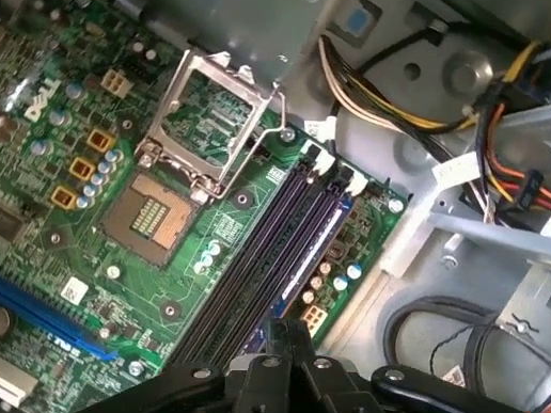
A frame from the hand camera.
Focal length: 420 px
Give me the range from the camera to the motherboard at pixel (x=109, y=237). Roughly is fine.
approximately 0.23 m

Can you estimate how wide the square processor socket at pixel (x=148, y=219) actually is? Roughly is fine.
approximately 0.04 m

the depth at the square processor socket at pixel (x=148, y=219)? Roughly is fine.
approximately 0.23 m

